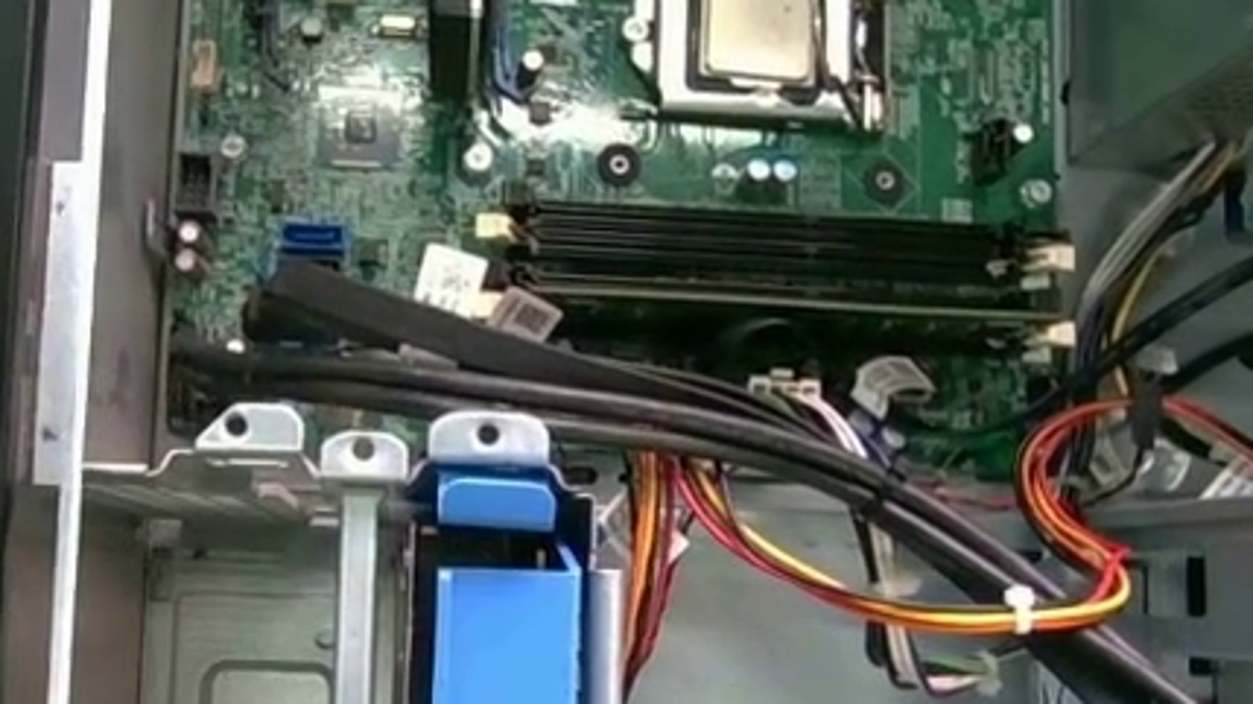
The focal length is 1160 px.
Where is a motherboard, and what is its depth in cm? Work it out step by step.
Location: (664, 56)
Endpoints: (182, 118), (1055, 118)
Apparent span = 1055 - 182 = 873 px
Physical span ~ 24.5 cm
Distance from the camera = focal length * physical span / apparent span = 1160 * 24.5 / 873 = 32.6 cm
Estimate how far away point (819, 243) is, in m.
0.311
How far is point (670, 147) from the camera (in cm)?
31.8
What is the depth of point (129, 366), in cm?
27.1
